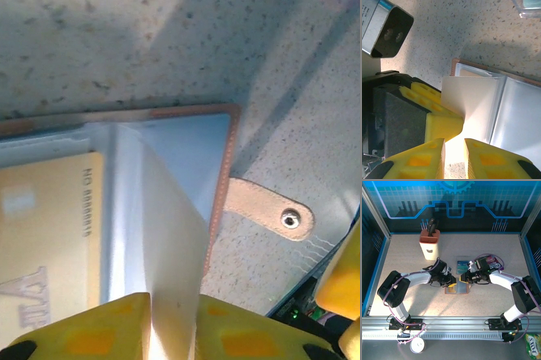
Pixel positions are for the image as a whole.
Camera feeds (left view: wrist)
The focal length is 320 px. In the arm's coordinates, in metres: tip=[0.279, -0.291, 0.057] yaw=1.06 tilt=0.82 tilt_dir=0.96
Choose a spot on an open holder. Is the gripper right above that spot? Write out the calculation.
Open holder: pixel (185, 150)
Going straight down, the gripper lands at: (168, 310)
Error right in the picture ~ 0.047 m
Error up in the picture ~ 0.025 m
Picture right, in the arm's axes = (cos(yaw), sin(yaw)) = (cos(1.06), sin(1.06)) = (0.489, 0.872)
Picture up, in the arm's axes = (-sin(yaw), cos(yaw)) = (-0.872, 0.489)
Move = error right * picture right + error up * picture up = 0.047 * (0.489, 0.872) + 0.025 * (-0.872, 0.489) = (0.001, 0.053) m
Goal = tip + move = (0.279, -0.291) + (0.001, 0.053) = (0.280, -0.238) m
Distance to move = sqrt(0.001**2 + 0.053**2) = 0.053 m
Lined up (within 0.02 m)? 0.053 >= 0.02, so no
